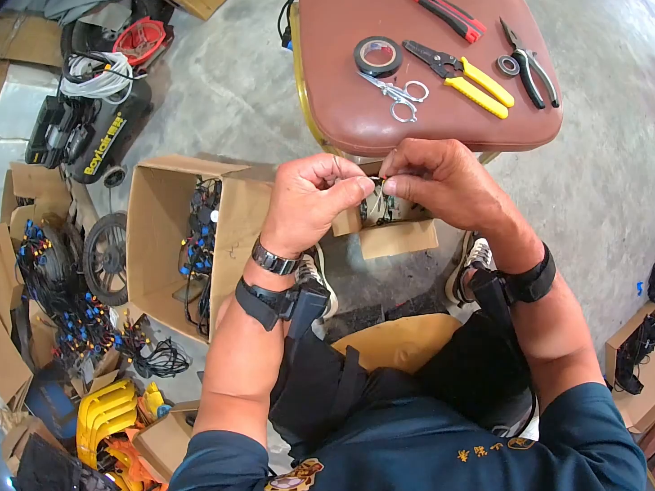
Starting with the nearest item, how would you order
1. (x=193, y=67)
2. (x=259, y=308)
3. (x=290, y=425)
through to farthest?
1. (x=259, y=308)
2. (x=290, y=425)
3. (x=193, y=67)

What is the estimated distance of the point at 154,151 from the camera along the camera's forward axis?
90.2 centimetres

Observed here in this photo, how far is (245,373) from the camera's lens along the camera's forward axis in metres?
0.29

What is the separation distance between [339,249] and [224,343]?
552mm

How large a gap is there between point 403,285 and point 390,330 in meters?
0.28

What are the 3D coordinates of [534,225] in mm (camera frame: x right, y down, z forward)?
(647, -67, 688)

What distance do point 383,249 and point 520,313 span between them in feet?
1.43

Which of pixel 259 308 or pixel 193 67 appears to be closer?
pixel 259 308

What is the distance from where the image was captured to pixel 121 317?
931mm

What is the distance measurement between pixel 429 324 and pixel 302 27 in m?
0.57

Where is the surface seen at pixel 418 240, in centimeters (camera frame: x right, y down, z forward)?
(22.3, -1.2, 65.4)

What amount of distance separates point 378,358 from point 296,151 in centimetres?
60.9

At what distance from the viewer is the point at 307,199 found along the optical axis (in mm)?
245

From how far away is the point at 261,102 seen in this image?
790 mm

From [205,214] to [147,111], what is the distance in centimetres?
58.8

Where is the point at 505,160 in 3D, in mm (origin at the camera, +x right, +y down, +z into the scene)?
(517, -256, 664)

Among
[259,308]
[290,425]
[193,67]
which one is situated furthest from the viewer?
[193,67]

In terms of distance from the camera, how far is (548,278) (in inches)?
8.27

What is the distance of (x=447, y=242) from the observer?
75.3 cm

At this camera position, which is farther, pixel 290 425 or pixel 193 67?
pixel 193 67

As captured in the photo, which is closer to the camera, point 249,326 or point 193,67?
point 249,326

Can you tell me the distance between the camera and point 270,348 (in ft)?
1.00

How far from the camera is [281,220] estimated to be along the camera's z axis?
254 mm
